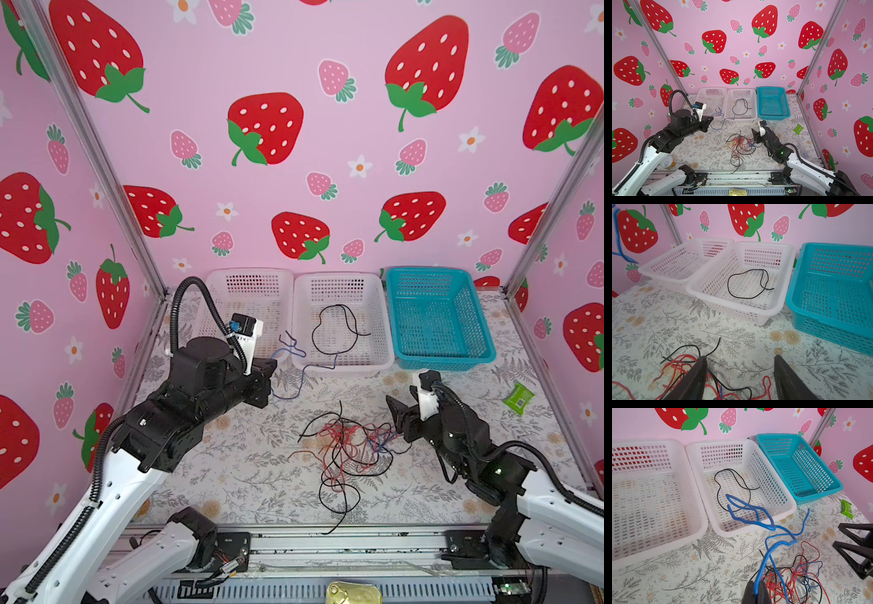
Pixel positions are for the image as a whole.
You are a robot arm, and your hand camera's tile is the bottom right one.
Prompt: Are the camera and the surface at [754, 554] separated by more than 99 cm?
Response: no

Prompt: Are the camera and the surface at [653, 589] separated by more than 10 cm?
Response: yes

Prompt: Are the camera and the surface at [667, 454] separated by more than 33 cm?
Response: yes

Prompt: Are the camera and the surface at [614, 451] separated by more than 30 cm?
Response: yes

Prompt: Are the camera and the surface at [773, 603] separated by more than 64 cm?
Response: no

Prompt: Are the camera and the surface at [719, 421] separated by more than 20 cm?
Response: yes

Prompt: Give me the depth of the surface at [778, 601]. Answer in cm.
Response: 36 cm

